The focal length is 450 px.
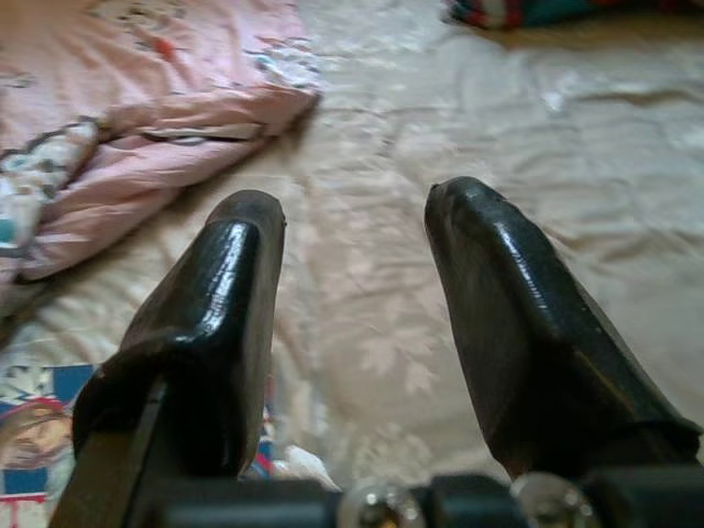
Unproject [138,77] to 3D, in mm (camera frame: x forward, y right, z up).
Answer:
(483, -244, 201)

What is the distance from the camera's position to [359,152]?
0.429 meters

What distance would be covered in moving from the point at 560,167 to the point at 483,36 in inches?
11.26

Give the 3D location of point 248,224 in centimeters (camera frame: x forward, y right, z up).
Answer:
(7.3, -1.8, 0.5)

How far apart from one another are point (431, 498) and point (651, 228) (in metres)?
0.399

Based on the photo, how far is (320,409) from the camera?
0.259 m

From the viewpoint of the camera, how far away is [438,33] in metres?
0.611

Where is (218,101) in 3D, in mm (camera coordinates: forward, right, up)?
(398, -126, 142)

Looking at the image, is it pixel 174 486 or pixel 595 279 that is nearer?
pixel 174 486

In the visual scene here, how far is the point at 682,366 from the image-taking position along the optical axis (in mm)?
278

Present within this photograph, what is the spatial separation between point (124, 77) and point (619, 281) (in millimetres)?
532

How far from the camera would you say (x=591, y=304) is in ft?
0.213

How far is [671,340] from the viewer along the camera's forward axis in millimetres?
292

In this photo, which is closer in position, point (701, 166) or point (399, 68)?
point (701, 166)

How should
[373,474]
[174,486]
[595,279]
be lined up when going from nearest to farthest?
[174,486]
[373,474]
[595,279]

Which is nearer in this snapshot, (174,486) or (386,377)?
(174,486)

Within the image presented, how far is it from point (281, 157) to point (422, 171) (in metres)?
0.136

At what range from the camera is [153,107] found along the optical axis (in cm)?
39.3

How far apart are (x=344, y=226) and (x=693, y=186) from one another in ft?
1.066

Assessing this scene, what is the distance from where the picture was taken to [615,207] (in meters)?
0.384

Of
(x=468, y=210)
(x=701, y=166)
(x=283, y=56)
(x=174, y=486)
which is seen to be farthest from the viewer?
(x=283, y=56)

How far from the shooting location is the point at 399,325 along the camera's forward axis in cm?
29.8

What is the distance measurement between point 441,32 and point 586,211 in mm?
371
